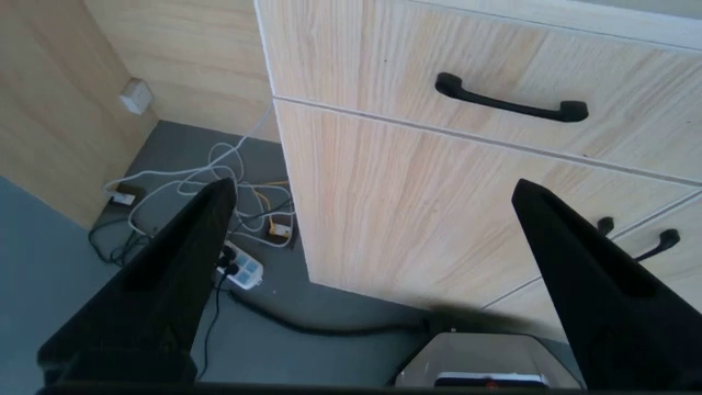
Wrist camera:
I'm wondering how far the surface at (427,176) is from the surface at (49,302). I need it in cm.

It's about 104.5 cm.

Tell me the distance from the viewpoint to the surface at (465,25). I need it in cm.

26.2 cm.

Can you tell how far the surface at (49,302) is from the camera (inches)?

Roughly 36.5 in from the viewpoint.

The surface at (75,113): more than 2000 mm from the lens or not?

no

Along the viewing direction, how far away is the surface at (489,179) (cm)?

Close to 41.1 cm.

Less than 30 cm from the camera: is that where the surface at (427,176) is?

no

